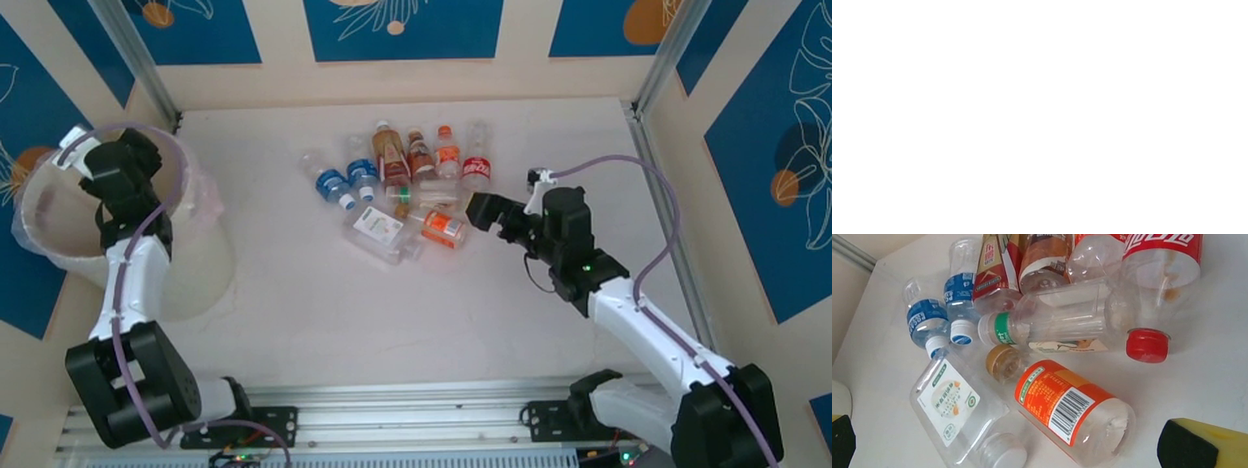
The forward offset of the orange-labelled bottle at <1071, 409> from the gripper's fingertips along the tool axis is 11 cm.
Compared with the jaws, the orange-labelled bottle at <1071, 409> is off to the right.
